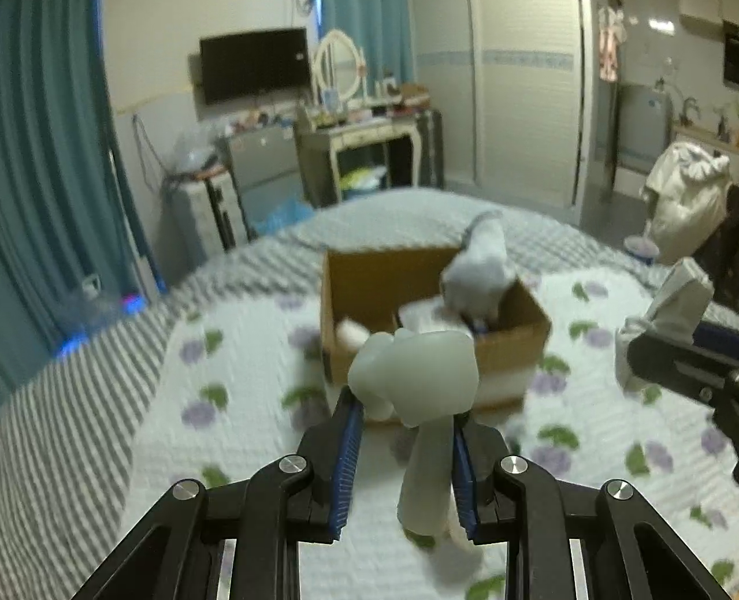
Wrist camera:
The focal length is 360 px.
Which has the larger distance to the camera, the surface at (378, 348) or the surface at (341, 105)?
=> The surface at (341, 105).
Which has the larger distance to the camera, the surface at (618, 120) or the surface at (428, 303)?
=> The surface at (618, 120).
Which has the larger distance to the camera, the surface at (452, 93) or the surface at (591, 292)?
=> The surface at (452, 93).
